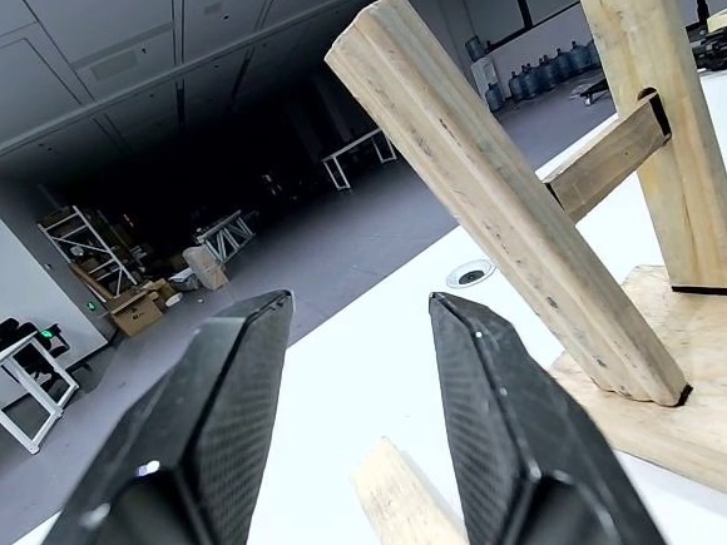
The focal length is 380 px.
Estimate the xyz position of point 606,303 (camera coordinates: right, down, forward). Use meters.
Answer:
(0.102, 0.013, 0.157)

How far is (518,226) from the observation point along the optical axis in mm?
149

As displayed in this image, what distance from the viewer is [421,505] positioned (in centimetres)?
19.5

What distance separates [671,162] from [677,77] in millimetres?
43

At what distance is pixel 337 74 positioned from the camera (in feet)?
0.494

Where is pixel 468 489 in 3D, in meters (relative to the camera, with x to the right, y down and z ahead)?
(0.018, 0.038, 0.065)

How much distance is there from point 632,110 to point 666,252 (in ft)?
0.301

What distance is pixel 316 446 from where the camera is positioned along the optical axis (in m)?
0.304

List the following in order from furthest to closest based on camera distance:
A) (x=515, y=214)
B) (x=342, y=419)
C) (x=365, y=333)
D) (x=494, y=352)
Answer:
(x=365, y=333)
(x=342, y=419)
(x=515, y=214)
(x=494, y=352)

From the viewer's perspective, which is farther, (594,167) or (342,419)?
(342,419)

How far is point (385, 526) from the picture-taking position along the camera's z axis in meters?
0.193

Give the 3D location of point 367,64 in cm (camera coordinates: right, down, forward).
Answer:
(0.2, -7.3, 13.7)

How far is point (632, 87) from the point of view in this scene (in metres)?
0.210

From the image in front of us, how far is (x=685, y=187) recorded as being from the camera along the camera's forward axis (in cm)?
21.0

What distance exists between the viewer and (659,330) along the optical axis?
0.702 ft

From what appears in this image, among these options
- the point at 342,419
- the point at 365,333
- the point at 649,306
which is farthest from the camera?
the point at 365,333

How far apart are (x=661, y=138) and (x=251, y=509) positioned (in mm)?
250

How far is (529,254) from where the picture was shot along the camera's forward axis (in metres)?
0.156

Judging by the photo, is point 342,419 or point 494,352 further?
point 342,419

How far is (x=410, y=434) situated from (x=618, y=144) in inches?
8.57

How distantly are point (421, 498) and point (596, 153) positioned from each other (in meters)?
0.194

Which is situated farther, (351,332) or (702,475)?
(351,332)

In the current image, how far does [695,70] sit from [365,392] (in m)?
0.306
